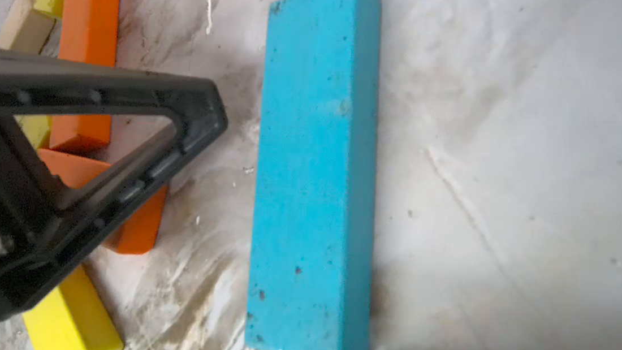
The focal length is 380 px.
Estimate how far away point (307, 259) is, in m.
0.09
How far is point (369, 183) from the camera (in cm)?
9.5
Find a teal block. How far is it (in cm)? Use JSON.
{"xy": [315, 160], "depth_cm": 9.2}
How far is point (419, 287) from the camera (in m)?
0.09
